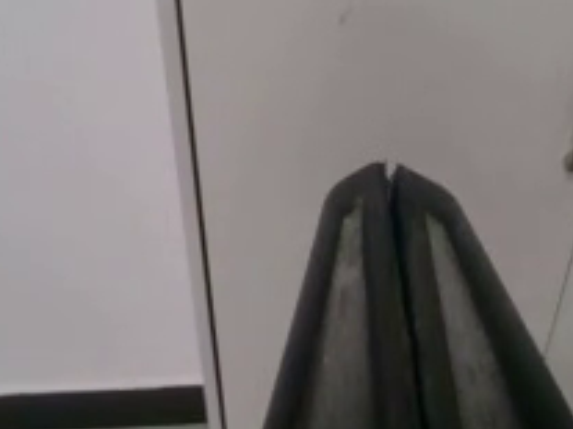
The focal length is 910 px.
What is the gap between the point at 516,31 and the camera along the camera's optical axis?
46.4cm

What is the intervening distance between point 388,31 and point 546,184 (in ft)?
0.49

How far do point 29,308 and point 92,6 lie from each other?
367 millimetres

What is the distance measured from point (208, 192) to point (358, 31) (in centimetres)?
12.6

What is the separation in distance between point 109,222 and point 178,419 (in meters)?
0.31

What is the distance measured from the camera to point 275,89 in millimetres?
471

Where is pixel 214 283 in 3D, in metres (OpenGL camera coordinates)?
(-0.044, -0.043, -0.561)

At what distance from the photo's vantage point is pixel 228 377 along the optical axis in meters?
0.63

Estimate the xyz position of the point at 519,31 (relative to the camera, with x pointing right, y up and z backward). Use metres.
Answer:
(0.120, 0.094, -0.464)

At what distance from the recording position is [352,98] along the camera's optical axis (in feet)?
1.58

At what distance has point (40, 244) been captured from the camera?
35.55 inches

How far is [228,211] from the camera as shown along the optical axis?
1.717ft

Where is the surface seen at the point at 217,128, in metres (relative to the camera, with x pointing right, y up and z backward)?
(-0.036, 0.045, -0.483)

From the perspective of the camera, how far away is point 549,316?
2.025 feet

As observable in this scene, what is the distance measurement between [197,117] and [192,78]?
0.078 feet

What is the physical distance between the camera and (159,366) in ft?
3.41

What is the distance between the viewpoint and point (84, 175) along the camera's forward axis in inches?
33.35
